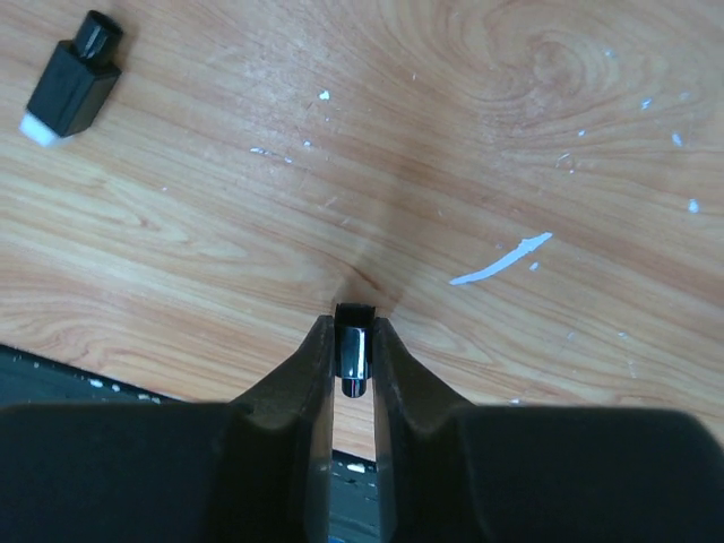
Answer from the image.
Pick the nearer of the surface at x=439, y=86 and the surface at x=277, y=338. The surface at x=439, y=86.
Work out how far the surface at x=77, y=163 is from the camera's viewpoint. ~5.4 inches.
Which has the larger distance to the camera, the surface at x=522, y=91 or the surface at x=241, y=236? The surface at x=241, y=236.
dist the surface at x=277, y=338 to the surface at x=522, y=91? ~4.5 inches.
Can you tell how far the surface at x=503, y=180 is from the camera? ~5.0 inches.
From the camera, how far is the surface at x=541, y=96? ~4.5 inches.
